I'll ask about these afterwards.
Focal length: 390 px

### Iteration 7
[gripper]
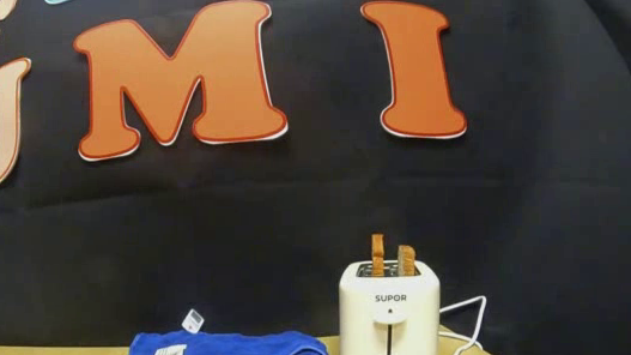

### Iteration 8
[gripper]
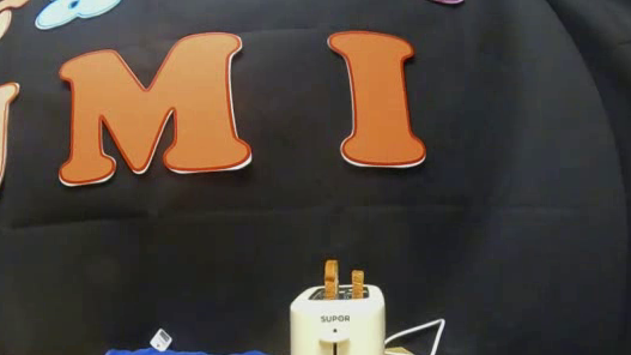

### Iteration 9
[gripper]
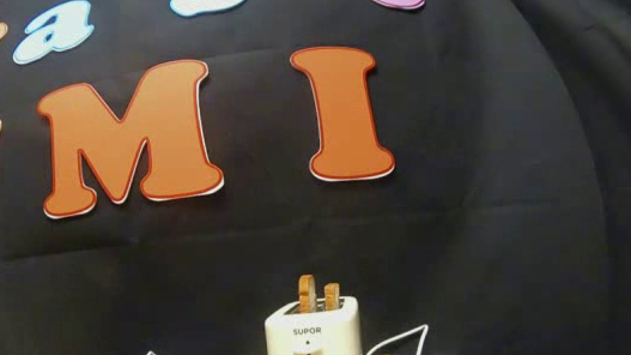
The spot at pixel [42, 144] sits 63.9 cm from the camera.
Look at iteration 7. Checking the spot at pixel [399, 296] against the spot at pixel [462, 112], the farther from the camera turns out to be the spot at pixel [462, 112].
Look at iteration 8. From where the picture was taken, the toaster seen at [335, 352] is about 38.8 cm away.
